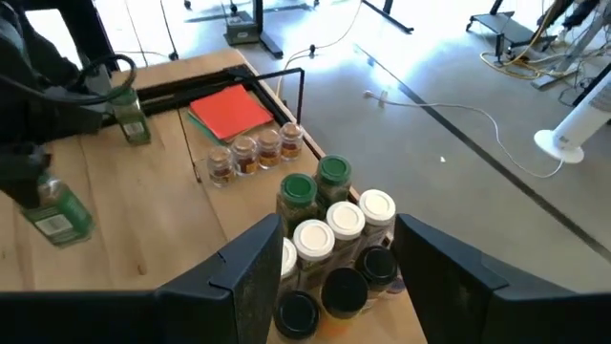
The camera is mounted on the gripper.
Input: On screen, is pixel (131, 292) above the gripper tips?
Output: No.
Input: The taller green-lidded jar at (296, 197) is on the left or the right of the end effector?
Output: Left.
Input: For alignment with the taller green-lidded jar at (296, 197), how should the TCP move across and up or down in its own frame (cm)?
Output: Left: 2.9cm, down: 9.9cm.
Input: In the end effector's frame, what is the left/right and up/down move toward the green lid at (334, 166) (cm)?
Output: Right: 1.9cm, down: 7.8cm.
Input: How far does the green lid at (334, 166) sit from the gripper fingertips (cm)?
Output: 29.4cm.
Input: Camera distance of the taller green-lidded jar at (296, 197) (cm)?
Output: 36.5cm.
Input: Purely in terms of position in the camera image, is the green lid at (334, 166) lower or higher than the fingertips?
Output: Higher.
